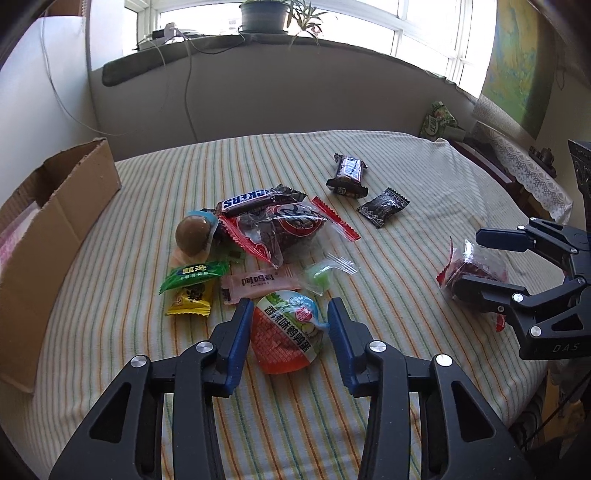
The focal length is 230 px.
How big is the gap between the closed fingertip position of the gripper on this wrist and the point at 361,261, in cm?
6.3

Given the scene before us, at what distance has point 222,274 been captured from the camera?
12.7cm

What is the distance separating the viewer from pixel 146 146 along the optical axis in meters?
0.519

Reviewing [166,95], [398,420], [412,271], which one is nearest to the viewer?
[398,420]

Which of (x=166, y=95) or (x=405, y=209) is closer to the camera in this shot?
(x=405, y=209)

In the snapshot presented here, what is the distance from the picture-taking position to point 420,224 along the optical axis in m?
0.192

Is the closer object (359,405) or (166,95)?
(359,405)

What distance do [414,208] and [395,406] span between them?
20.7cm

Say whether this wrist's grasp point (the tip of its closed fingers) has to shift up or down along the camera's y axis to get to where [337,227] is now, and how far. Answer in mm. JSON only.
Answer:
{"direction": "up", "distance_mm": 47}

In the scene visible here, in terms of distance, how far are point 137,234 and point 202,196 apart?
0.229 feet

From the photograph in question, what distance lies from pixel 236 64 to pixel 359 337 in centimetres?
64.3

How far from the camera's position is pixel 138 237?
15.9 centimetres

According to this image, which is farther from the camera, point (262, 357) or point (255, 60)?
point (255, 60)

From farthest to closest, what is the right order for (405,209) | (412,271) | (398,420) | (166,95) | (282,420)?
1. (166,95)
2. (405,209)
3. (412,271)
4. (282,420)
5. (398,420)

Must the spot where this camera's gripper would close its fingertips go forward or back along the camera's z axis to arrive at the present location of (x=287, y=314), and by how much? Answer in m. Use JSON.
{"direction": "back", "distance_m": 0.025}

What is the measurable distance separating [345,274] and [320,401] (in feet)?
0.277

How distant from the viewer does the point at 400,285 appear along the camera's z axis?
0.145m

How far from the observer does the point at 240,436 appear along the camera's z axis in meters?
0.077

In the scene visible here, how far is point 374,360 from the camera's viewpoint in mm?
70

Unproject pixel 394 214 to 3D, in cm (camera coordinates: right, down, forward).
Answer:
(9.8, -2.9, 20.0)

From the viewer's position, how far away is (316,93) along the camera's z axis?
0.566 metres

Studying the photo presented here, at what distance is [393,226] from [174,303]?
0.183 meters

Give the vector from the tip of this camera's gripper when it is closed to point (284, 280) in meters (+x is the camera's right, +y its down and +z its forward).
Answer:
(-0.004, -0.013, 0.010)

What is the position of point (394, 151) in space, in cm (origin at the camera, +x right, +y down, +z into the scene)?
(15.6, -14.1, 29.9)

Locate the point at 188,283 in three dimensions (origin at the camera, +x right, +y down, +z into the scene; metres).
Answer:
(-0.059, 0.022, 0.121)

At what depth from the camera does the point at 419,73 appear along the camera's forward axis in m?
0.563

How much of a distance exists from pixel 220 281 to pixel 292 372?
2.77 inches
